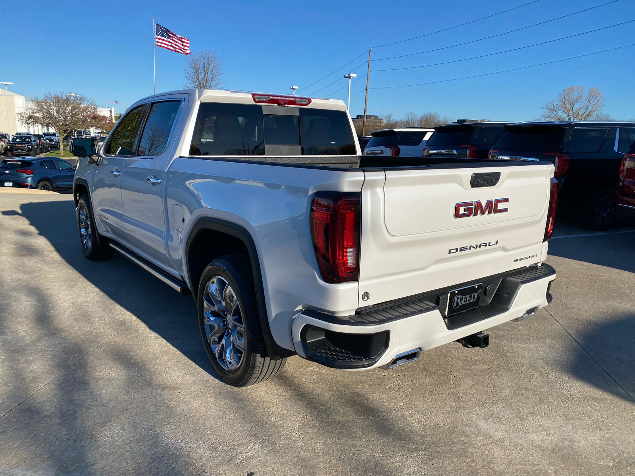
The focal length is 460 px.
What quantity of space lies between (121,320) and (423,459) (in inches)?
118

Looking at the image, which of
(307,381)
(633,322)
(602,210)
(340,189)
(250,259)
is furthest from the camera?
(602,210)

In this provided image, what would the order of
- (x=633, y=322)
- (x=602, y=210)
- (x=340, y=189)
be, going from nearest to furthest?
(x=340, y=189)
(x=633, y=322)
(x=602, y=210)

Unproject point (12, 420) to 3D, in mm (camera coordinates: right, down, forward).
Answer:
(-1788, 1069, 2717)

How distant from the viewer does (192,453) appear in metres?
2.47

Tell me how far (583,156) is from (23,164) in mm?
17442

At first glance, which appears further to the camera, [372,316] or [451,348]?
[451,348]

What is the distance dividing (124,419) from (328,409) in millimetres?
1227

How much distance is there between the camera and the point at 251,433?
2654 mm

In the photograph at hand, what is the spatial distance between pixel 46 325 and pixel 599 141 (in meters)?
8.87

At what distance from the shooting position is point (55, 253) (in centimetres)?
657

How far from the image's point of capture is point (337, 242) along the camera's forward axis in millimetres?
2184

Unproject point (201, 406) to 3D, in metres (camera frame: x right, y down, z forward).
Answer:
(-0.73, 1.06, 2.91)

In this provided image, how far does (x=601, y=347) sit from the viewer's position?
3789 millimetres

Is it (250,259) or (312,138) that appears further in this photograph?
(312,138)

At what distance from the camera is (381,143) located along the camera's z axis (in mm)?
14188

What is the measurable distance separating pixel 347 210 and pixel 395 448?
1.36 metres

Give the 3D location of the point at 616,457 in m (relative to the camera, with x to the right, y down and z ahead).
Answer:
(1.61, 1.18, 2.49)

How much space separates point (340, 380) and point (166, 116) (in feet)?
8.74

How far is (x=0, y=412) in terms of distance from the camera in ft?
9.12

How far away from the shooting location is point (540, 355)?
12.0 feet

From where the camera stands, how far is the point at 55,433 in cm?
261
